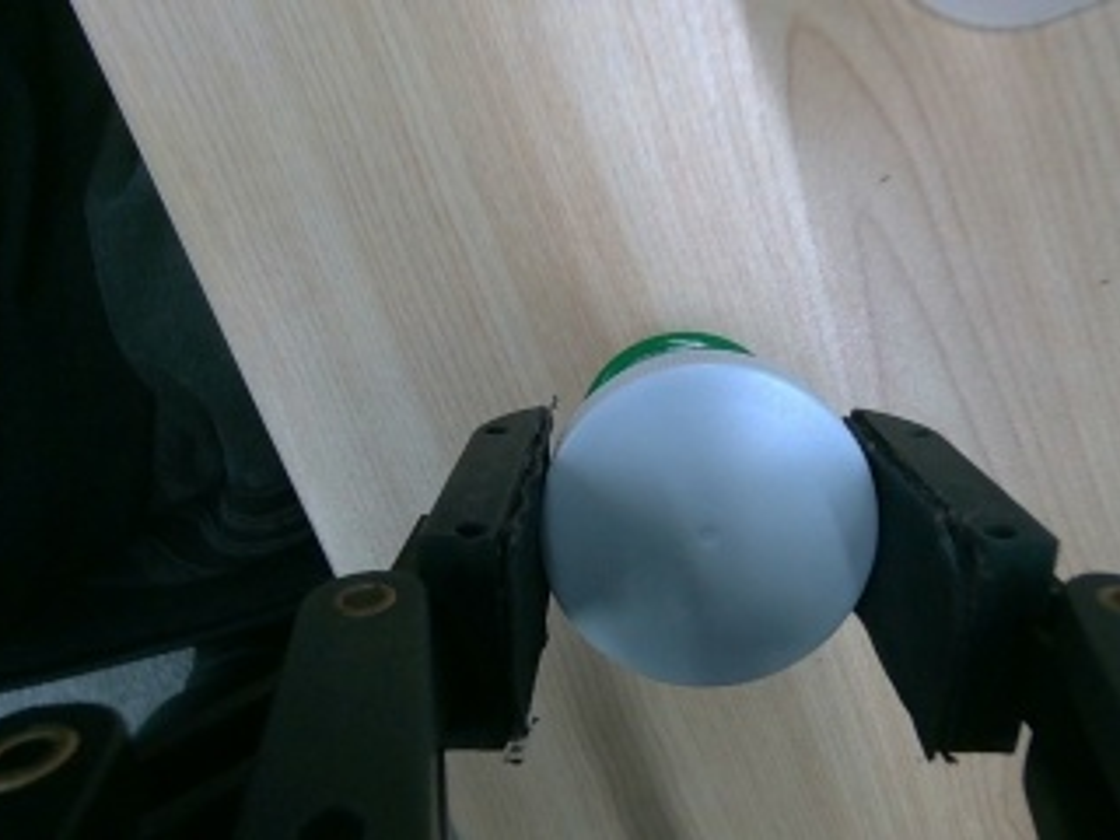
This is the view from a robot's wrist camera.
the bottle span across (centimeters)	3.8
